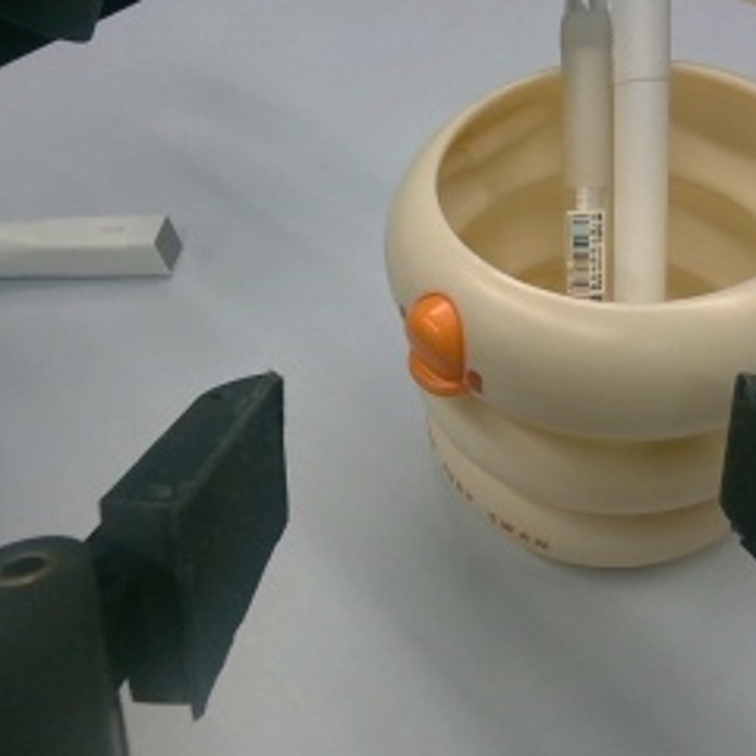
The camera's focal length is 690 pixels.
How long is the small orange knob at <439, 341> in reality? 2.0 centimeters
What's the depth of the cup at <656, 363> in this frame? 11.6 centimeters
